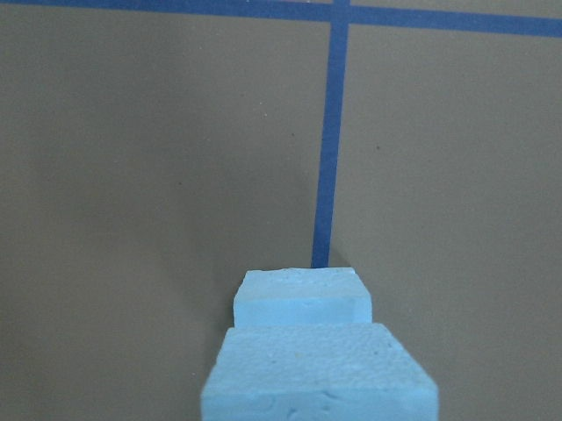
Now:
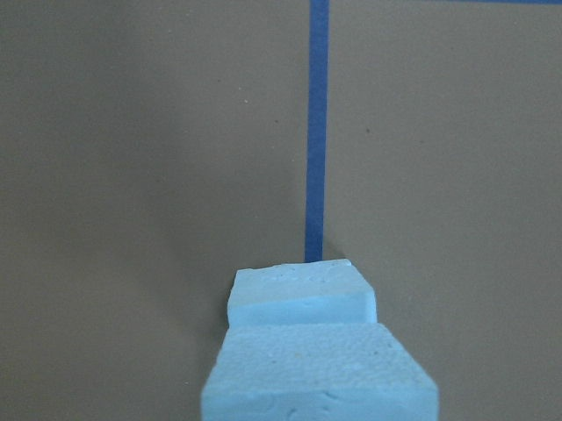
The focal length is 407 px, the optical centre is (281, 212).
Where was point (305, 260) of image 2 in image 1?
[311, 265]
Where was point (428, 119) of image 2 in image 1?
[437, 140]
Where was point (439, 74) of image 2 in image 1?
[449, 98]
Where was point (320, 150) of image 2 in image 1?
[331, 164]
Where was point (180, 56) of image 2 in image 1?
[208, 71]
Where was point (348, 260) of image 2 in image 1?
[352, 269]
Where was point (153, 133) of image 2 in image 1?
[179, 140]
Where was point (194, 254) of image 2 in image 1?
[209, 253]
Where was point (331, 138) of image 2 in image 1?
[343, 153]
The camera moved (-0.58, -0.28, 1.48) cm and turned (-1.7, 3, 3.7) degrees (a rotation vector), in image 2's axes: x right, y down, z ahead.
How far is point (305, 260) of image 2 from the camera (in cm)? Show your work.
In image 1: (311, 265)
Lens distortion: small
Corrected for the turn = (311, 265) rotated by (1.7, -3, -3.7) degrees = (293, 251)
Shift in x = 293 - 305 = -12 px
Pixels from centre = 293 - 281 = 12 px
Depth = (focal length × move right - pixels from centre × move ahead) / shift = (407 × (-0.58) - 12 × 1.48) / (-12) = (-236.06 - 17.76) / (-12) = -253.82 / (-12) = 21.2 cm
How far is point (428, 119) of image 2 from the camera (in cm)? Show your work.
In image 1: (437, 140)
Lens distortion: small
Corrected for the turn = (437, 140) rotated by (1.7, -3, -3.7) degrees = (409, 120)
Shift in x = 409 - 428 = -19 px
Pixels from centre = 409 - 281 = 128 px
Depth = (focal length × move right - pixels from centre × move ahead) / shift = (407 × (-0.58) - 128 × 1.48) / (-19) = (-236.06 - 189.44) / (-19) = -425.5 / (-19) = 22.4 cm
